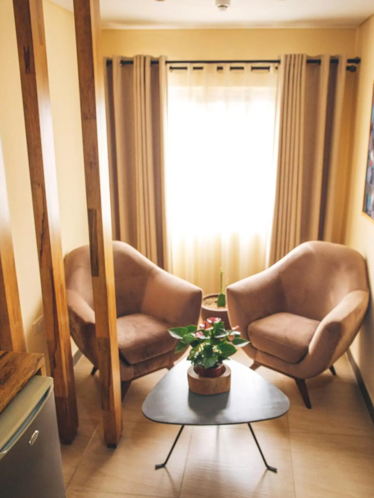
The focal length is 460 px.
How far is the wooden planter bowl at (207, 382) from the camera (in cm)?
232.0
